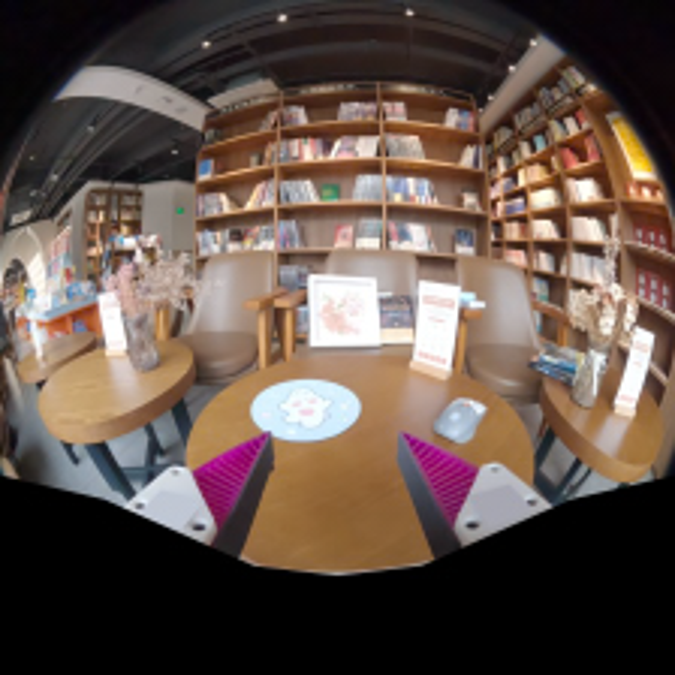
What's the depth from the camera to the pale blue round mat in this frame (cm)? 46.7cm
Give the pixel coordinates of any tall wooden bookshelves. column 348, row 182
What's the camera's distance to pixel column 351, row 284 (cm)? 108.6cm
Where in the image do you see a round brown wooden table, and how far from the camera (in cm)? column 332, row 483, 30.0cm
